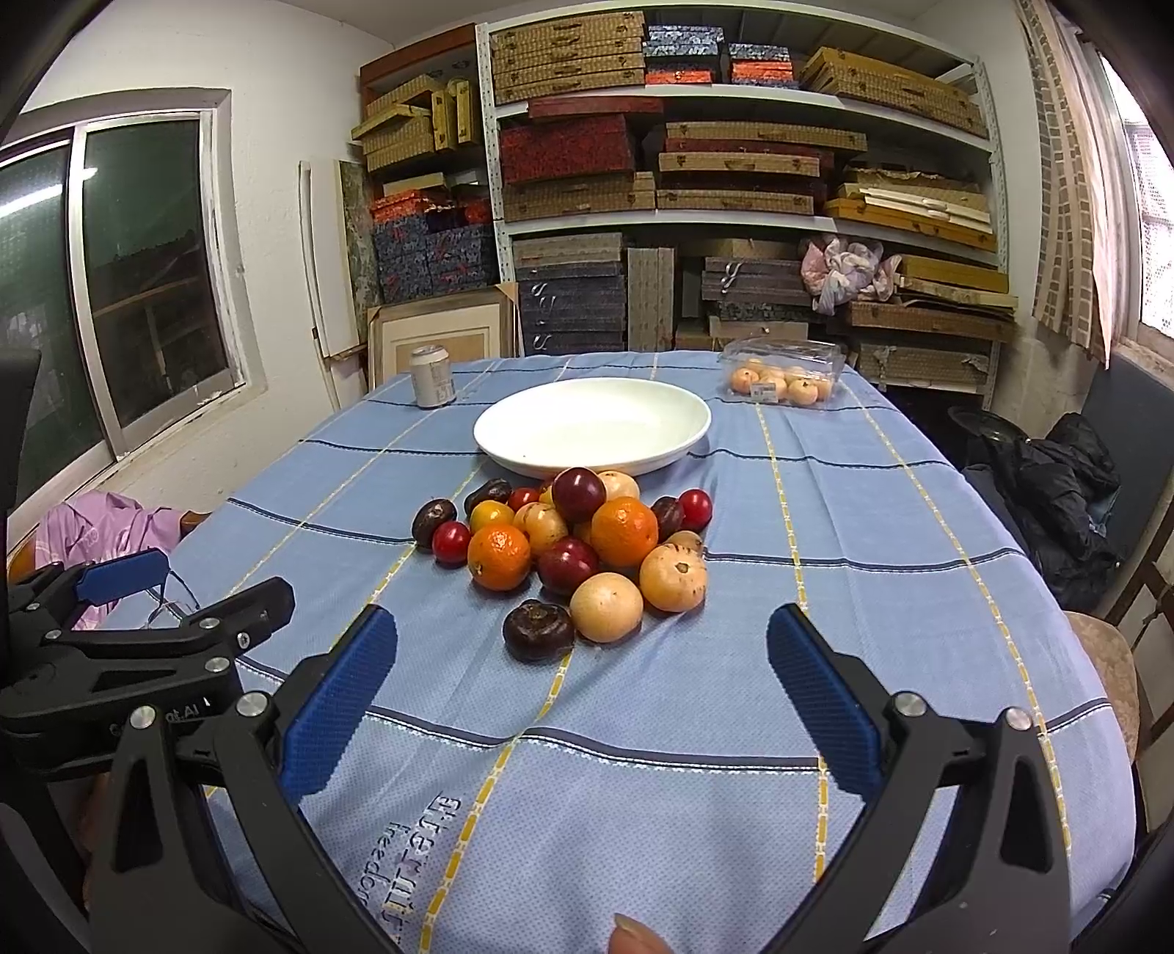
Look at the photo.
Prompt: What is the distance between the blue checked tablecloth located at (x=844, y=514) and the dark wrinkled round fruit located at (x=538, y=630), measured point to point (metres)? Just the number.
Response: 0.279

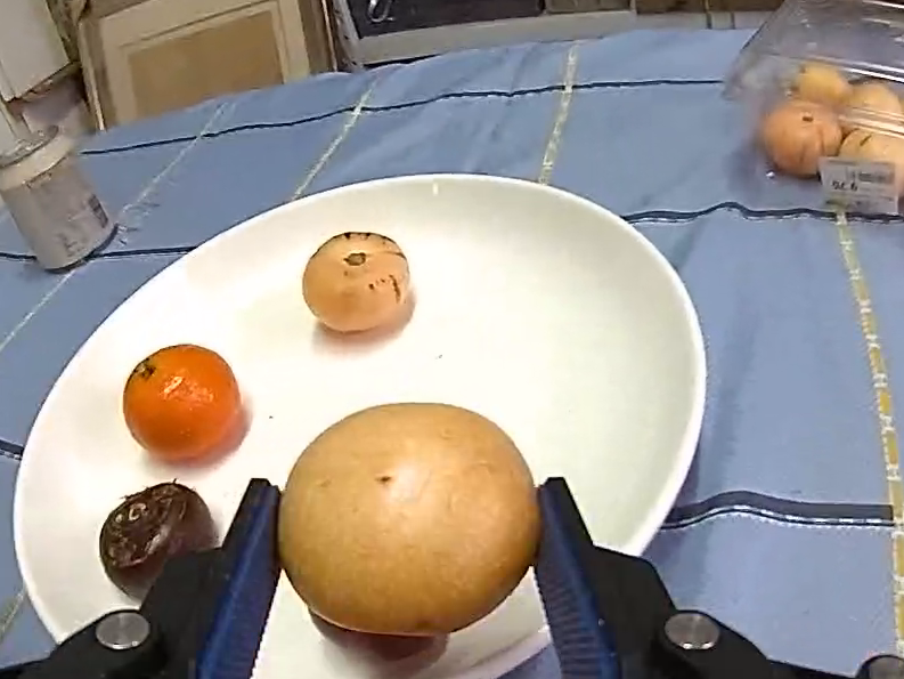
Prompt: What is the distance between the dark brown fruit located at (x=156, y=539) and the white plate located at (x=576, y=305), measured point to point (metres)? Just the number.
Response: 0.175

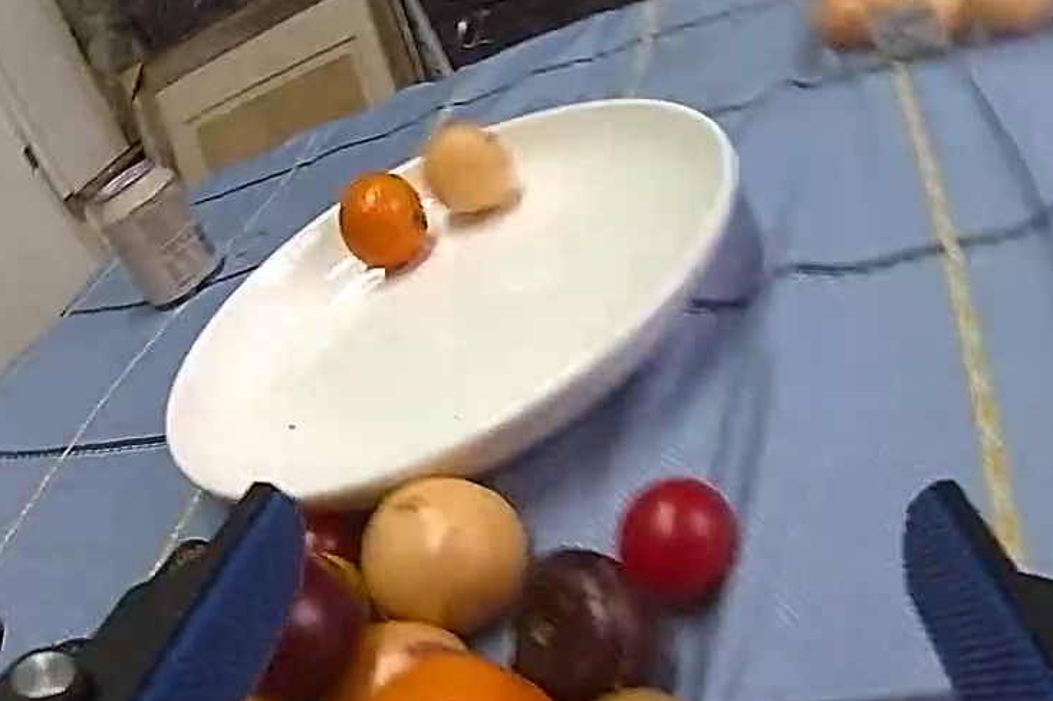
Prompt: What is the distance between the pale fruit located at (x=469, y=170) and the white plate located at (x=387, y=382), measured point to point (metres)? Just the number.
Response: 0.122

